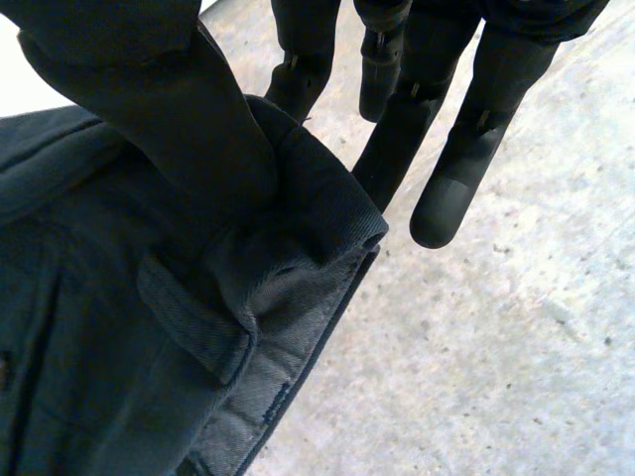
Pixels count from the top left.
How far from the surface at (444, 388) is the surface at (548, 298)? approx 8.1 in
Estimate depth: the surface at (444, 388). Looks like 23.2 in.
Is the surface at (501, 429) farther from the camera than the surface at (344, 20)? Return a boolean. False
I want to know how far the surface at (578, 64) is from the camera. 25.4 in, roughly.
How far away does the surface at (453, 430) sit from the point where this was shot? 22.7 in from the camera.
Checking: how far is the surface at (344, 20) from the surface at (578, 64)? They're about 16.6 in apart.
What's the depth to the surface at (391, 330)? The camera is 24.6 in from the surface at (391, 330).
